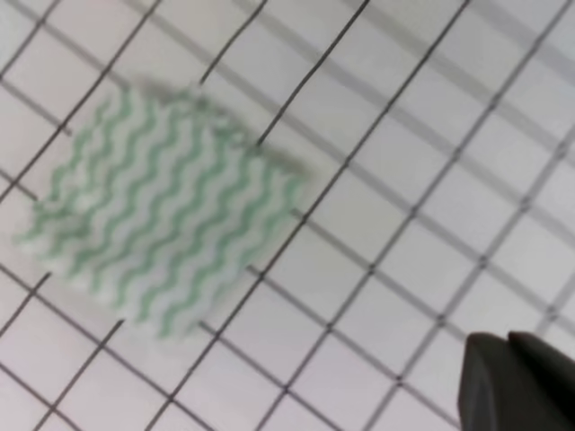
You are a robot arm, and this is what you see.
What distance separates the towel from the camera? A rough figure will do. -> 299 millimeters
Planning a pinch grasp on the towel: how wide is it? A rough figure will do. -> 123 millimeters
